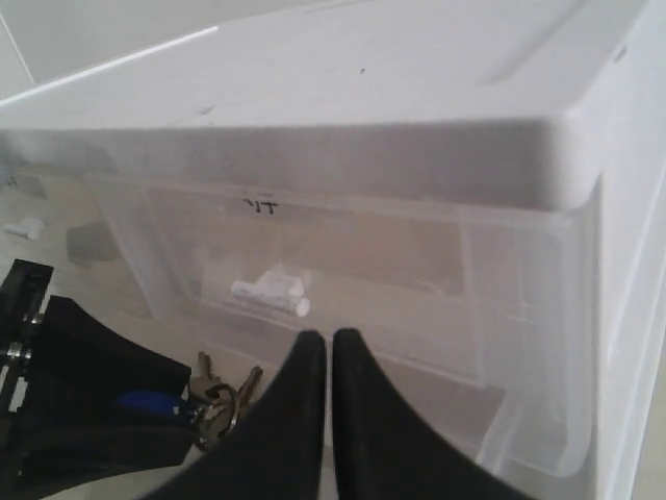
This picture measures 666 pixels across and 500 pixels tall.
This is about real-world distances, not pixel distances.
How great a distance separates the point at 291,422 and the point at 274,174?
40 millimetres

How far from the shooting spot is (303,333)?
0.112m

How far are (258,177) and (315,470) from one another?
0.048 m

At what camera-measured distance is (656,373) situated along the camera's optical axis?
0.278m

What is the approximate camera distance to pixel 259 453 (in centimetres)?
6.9

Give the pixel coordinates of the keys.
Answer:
[224, 396]

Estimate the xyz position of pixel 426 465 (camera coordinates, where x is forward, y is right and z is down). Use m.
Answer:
(0.066, 0.012, 0.030)

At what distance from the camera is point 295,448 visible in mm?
70

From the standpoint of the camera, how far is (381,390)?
0.289ft

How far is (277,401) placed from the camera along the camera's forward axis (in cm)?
8.4

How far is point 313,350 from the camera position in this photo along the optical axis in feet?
0.337

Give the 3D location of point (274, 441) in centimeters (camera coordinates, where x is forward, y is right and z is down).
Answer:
(7.2, -0.8, 3.0)

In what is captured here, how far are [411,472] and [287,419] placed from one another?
0.022 meters

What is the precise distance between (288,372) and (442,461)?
0.114 feet

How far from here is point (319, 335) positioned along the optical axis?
0.364 ft
